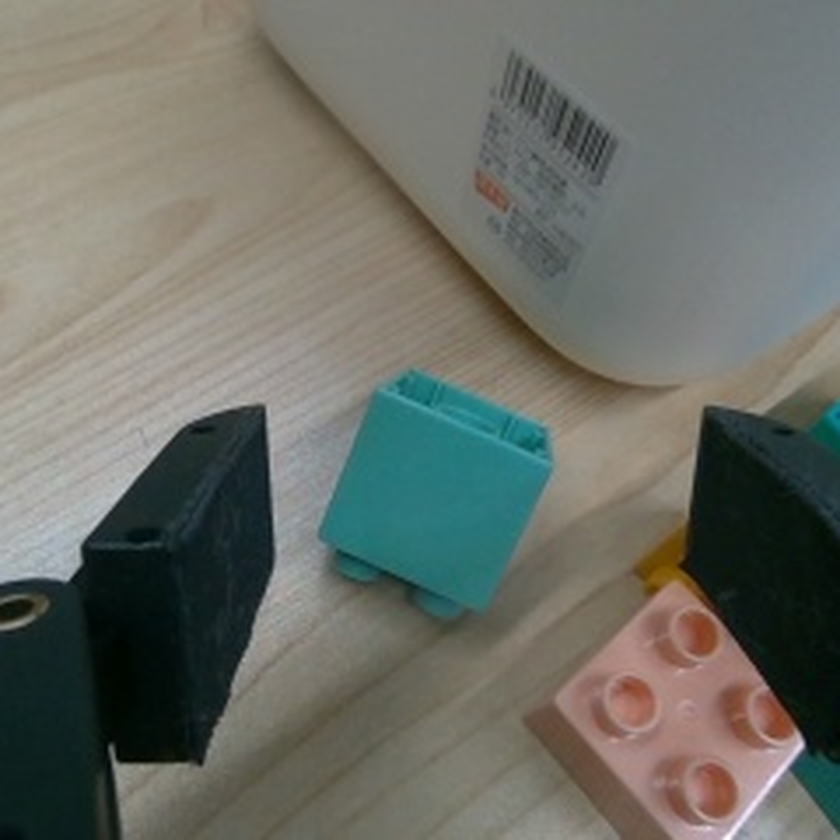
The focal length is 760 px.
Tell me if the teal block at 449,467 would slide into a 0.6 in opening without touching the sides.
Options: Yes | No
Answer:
No
